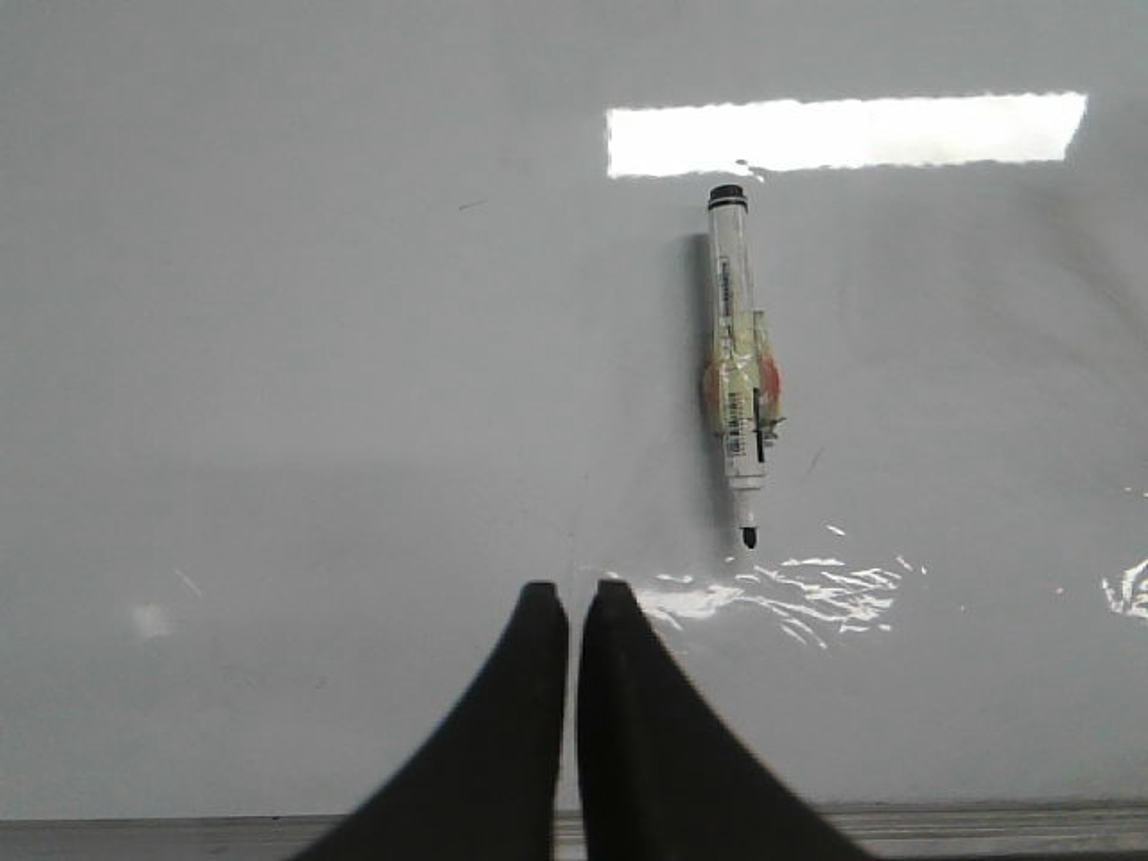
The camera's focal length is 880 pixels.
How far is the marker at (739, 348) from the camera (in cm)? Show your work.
Actual span ≈ 13.5 cm
Endpoints: (732, 185), (749, 545)
Span in the image = √((749 - 732)² + (545 - 185)²) = 360 px
Depth = focal length · actual span / span in the image = 880 · 13.5 / 360 = 33.0 cm
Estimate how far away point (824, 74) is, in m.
0.38
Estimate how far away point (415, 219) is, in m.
0.36
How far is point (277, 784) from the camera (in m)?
0.32
